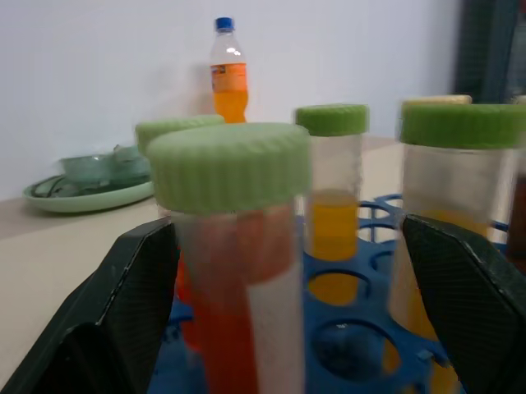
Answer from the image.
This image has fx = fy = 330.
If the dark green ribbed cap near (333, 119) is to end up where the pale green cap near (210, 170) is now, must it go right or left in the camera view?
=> left
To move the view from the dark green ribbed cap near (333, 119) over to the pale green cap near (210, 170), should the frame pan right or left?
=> left
